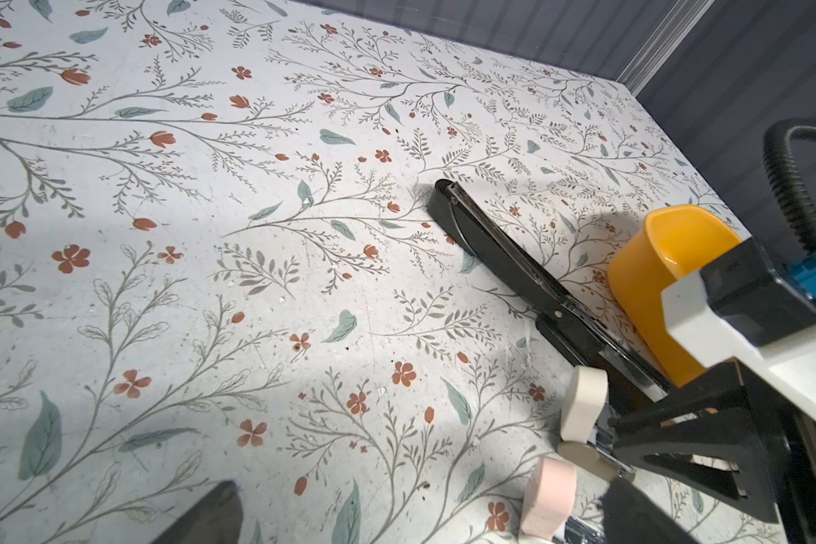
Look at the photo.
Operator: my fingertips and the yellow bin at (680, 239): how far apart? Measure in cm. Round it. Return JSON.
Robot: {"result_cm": 44}
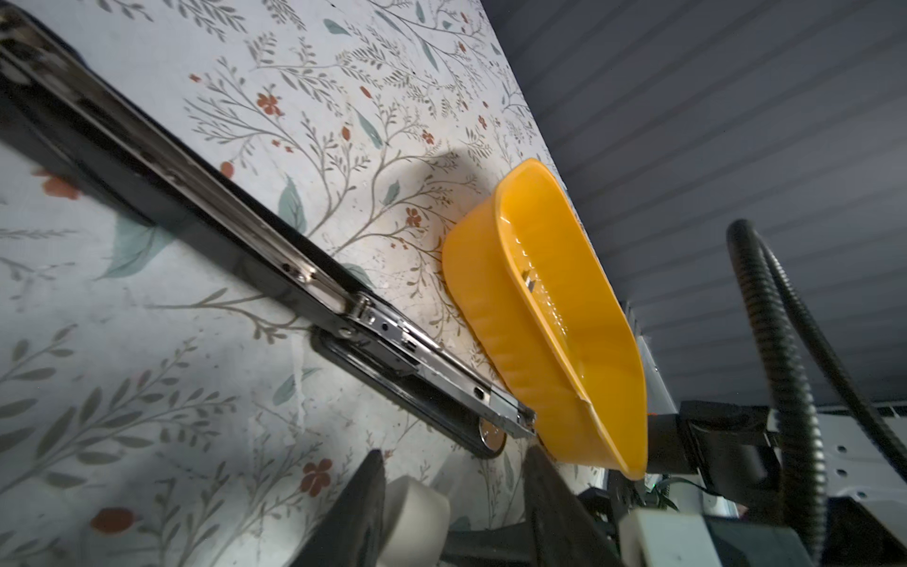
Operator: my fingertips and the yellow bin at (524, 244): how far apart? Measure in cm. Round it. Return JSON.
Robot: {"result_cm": 28}
